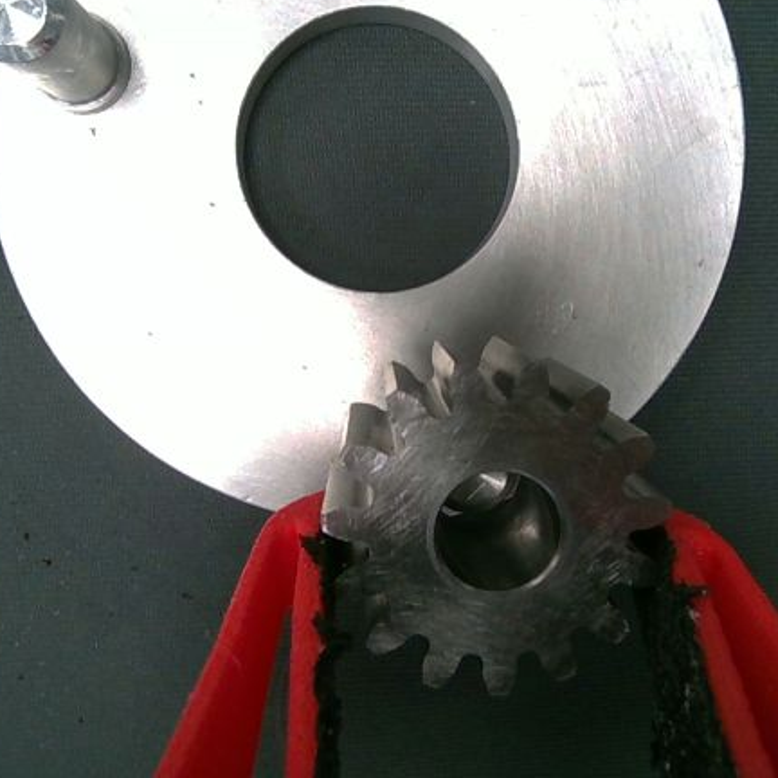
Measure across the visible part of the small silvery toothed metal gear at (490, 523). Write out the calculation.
Real size ~ 4.1 cm
Edges: (438, 685), (543, 361)
Size in the image = sqrt((543 - 438)**2 + (685 - 361)**2) = 341 px
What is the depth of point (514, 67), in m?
0.125
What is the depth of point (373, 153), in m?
0.131
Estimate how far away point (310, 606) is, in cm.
7.3
